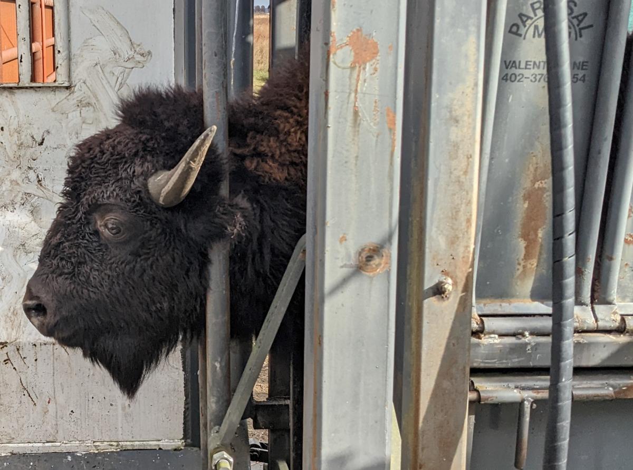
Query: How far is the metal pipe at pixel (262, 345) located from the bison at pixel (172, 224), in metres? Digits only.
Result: 0.374
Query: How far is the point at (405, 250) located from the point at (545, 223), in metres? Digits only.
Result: 0.344
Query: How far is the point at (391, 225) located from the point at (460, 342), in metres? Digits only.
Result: 0.242
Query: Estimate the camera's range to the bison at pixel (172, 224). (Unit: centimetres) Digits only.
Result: 193.2
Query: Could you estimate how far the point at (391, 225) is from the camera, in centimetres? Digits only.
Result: 145.0
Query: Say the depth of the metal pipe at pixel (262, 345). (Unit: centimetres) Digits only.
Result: 171.3
